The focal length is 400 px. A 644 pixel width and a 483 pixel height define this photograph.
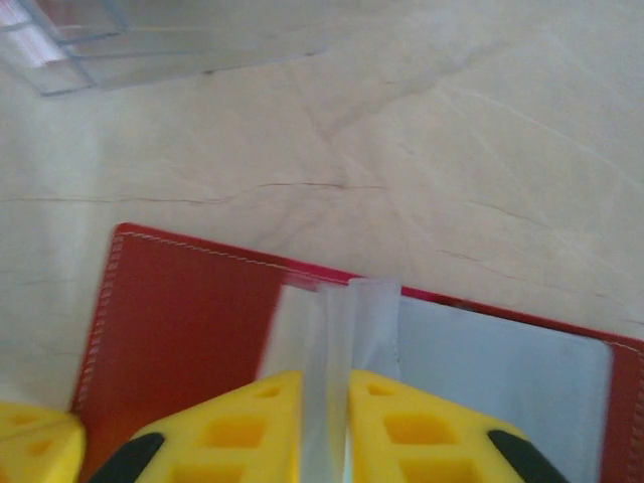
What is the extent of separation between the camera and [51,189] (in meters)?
0.134

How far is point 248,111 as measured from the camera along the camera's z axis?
0.130m

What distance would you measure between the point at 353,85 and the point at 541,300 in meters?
0.087

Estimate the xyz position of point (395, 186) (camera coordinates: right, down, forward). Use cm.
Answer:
(2.4, -1.7, 12.2)

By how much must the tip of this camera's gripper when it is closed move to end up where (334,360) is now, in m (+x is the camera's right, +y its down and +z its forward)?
(0.003, -0.002, 0.020)

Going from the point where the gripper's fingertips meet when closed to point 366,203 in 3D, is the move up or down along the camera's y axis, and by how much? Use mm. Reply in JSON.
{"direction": "up", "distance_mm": 47}

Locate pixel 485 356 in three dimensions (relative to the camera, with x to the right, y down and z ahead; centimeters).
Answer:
(4.7, 3.2, 11.0)

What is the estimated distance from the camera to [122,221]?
13.0 centimetres

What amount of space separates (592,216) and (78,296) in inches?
6.33

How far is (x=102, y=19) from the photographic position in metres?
0.137

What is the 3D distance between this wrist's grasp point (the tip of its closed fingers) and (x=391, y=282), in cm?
4.0

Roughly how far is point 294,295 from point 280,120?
0.057m

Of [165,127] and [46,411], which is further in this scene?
[165,127]

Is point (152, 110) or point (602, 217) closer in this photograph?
point (602, 217)

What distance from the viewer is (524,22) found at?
124mm

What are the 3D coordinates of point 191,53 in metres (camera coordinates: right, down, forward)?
(-0.043, -0.065, 0.135)

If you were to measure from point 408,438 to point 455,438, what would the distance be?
12 mm

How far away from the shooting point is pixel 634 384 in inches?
4.20

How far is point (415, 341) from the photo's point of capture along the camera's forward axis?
112mm

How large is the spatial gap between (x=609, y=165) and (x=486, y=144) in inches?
1.40

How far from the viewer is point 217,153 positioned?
0.425 feet

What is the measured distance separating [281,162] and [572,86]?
0.093 m

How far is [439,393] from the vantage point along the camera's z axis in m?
0.110

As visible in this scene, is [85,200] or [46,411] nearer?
[46,411]

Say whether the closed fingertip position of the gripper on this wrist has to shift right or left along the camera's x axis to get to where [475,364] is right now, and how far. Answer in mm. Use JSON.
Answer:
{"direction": "right", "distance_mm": 43}
